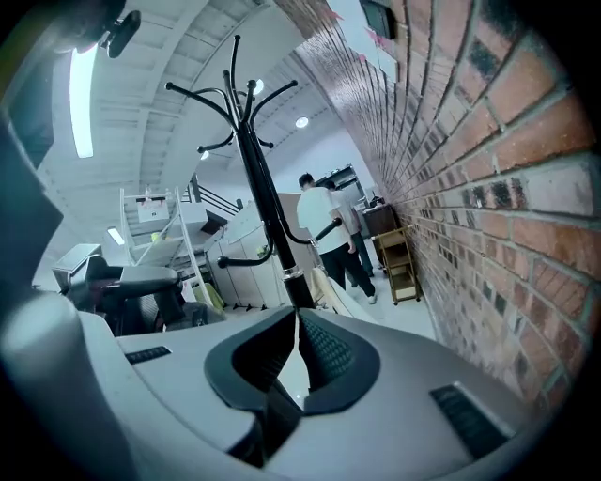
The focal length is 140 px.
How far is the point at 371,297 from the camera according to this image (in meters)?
1.556

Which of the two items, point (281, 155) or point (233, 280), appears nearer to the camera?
point (233, 280)

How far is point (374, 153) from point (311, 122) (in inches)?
205.47

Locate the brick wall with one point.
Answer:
(469, 188)

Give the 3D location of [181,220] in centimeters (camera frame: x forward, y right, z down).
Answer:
(116.1, -117.9, -18.9)

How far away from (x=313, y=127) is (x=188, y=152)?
5.536m

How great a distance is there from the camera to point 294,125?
15.904 feet

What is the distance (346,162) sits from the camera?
482.4 centimetres

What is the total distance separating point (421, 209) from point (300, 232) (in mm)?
1689

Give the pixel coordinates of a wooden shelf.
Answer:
(400, 266)

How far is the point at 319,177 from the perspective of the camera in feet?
17.659

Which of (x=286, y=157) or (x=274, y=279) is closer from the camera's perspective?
(x=274, y=279)

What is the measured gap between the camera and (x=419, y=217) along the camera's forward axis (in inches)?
30.34

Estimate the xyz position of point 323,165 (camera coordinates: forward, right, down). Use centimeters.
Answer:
(521.3, 90.1, -291.2)

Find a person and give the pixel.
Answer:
[324,225]

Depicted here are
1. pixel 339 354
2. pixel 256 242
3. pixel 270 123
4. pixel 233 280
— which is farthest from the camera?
pixel 270 123

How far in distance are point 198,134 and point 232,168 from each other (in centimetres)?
506.7

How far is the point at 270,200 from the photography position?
0.302 metres

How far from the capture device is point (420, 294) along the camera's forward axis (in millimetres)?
1209

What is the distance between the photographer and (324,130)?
4.874 metres

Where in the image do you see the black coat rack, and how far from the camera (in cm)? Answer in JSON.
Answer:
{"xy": [255, 168], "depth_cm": 29.8}
